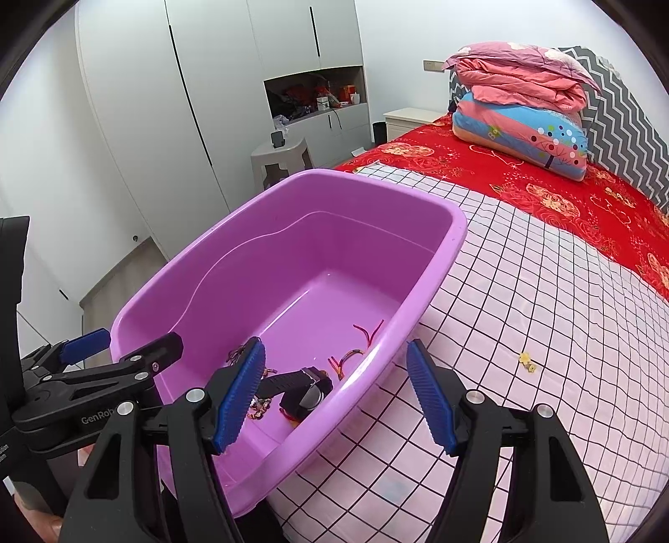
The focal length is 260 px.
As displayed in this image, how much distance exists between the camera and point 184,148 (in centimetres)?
111.1

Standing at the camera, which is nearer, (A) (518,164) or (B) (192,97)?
(A) (518,164)

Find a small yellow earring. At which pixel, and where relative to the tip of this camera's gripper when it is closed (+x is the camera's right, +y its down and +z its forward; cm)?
(526,362), offset (28.5, 8.1, 16.7)

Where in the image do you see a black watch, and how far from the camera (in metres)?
(305, 395), 0.282 metres

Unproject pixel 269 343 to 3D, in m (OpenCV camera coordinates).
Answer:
(-0.103, 0.091, 0.382)

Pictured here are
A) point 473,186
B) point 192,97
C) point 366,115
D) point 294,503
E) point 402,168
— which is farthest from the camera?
point 366,115

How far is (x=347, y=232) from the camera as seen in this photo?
380 millimetres

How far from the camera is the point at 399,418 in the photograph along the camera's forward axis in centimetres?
28.4

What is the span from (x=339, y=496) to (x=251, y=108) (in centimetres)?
178.6

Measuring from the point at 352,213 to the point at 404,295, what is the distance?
143mm

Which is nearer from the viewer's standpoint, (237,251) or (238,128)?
(237,251)

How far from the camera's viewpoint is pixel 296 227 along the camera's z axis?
0.38m

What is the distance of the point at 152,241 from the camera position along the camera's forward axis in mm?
1673

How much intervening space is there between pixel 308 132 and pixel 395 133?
0.65 meters

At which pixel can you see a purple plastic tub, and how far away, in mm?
(443, 259), 198 mm

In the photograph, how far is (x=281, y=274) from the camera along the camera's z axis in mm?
394

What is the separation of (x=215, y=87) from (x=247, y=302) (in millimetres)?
1445

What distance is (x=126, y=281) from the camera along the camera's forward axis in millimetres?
1419

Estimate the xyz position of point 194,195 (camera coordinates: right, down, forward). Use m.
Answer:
(-0.858, -0.539, 1.314)

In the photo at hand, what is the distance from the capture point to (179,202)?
126.2cm

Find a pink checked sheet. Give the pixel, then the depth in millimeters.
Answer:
[544,318], 337 millimeters
